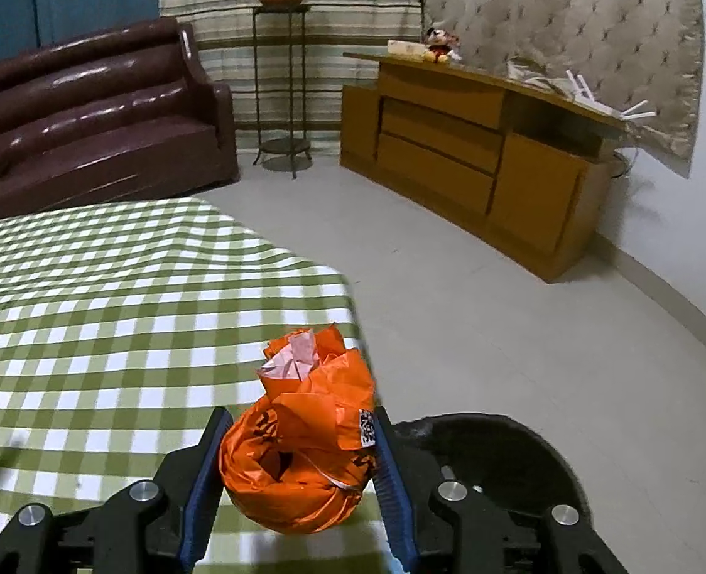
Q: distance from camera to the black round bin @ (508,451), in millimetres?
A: approx. 303 millimetres
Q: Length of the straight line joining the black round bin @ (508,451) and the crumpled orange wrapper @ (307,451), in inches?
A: approx. 11.2 inches
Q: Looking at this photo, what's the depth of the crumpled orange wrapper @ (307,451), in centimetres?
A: approx. 8.4 centimetres
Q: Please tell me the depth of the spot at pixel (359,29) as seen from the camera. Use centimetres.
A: approx. 186.3 centimetres
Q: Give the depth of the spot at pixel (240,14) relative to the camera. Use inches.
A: approx. 69.4 inches
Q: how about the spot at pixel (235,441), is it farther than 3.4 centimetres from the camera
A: yes
